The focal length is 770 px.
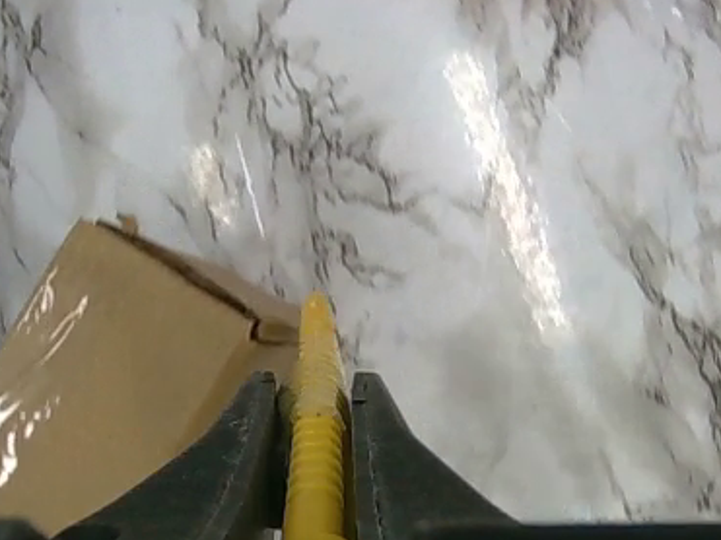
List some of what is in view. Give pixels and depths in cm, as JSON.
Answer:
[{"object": "yellow cutter", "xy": [317, 443], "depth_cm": 11.6}]

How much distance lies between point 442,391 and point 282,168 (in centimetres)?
9.9

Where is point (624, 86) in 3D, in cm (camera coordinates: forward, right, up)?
(26.1, 9.0, 6.2)

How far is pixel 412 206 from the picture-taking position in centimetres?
26.8

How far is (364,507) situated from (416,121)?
20.6cm

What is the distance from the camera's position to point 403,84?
0.905ft

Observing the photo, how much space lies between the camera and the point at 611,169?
0.258 metres

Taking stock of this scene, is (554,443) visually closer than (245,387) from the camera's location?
No

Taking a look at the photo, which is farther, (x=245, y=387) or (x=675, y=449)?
(x=675, y=449)

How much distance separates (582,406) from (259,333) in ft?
0.398

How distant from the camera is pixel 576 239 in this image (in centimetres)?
25.6

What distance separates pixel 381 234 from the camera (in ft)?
0.883

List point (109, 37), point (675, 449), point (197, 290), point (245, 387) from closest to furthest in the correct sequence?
point (245, 387)
point (197, 290)
point (675, 449)
point (109, 37)

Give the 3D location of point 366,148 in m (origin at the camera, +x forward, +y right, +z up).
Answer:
(0.275, 0.002, 0.043)

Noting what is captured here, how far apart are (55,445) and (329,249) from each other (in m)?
0.117

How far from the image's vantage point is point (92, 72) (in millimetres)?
301

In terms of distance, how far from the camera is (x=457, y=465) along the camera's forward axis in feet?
0.829

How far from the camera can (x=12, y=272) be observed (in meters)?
0.295
